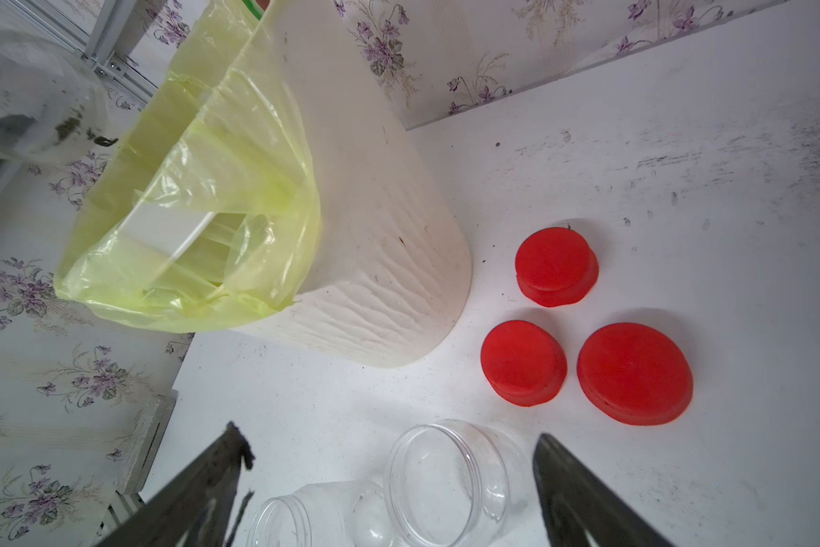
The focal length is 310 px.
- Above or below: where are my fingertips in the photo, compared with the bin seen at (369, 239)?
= below
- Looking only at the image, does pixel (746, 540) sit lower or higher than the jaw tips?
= lower
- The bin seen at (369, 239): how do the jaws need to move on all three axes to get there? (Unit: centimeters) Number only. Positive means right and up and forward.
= (-1.2, 1.2, 14.2)
